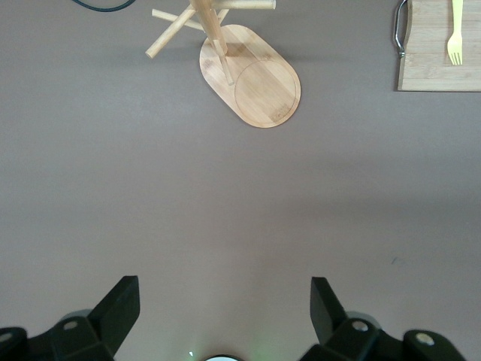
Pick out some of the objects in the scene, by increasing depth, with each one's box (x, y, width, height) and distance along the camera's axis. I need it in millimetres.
1. yellow fork: [447, 0, 16, 65]; 533 mm
2. wooden tray: [398, 0, 83, 92]; 545 mm
3. wooden mug rack: [146, 0, 155, 128]; 566 mm

